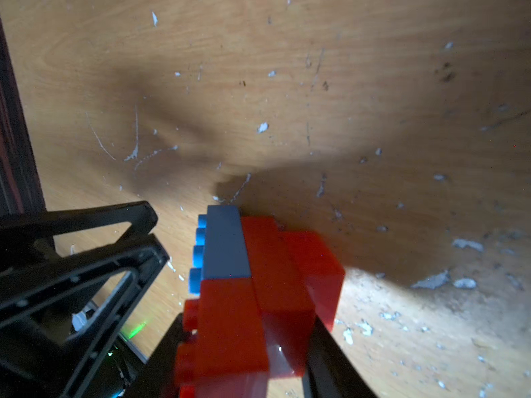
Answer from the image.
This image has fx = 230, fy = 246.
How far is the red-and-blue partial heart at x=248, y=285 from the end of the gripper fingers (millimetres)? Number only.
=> 24
